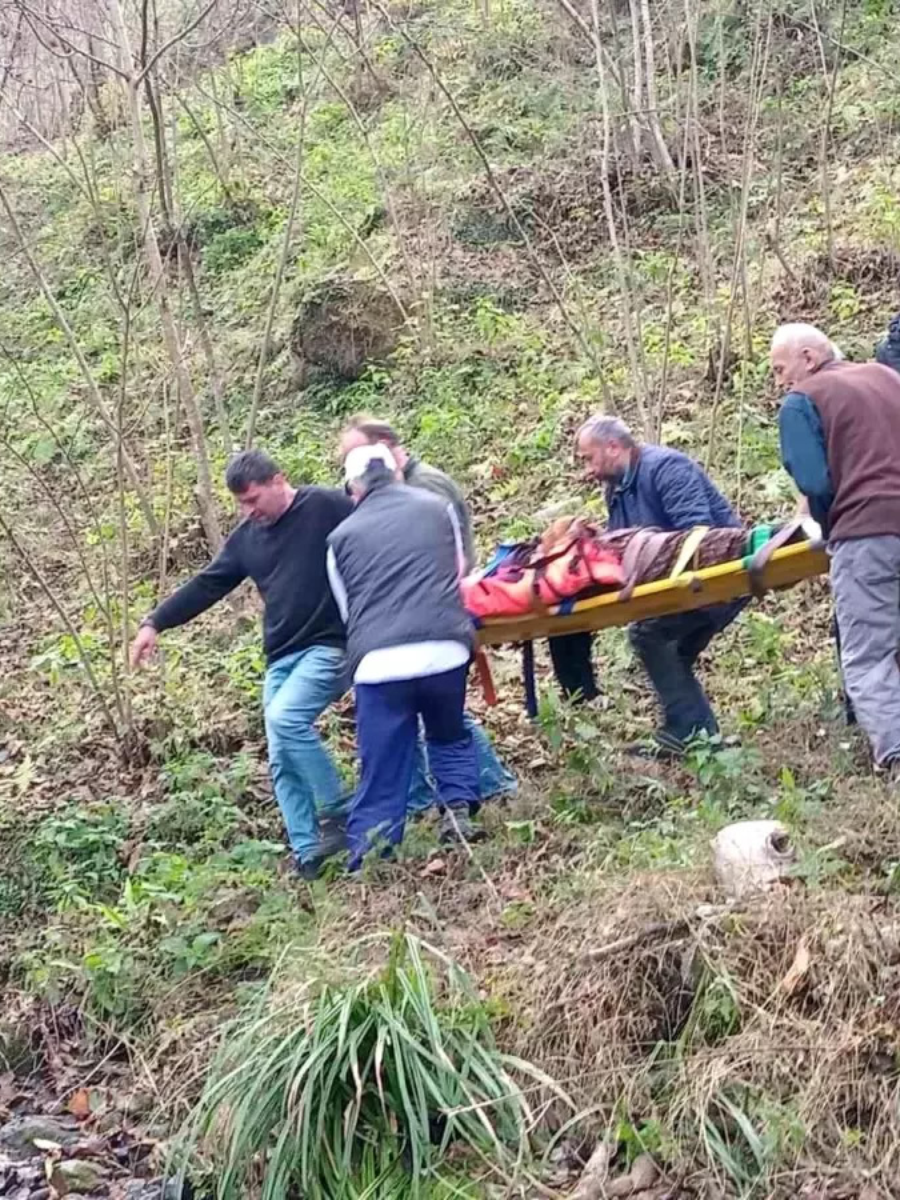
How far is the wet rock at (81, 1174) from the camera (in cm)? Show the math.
Edge pixels: (50, 1177), (105, 1174)
True span: about 19.8 cm
Span in the image = sqrt((105 - 50)^2 + (1177 - 1174)^2) = 55 px
Focal length: about 1580 px
Distance from the camera = focal length * true span / span in the image = 1580 * 19.8 / 55 = 568.8 cm
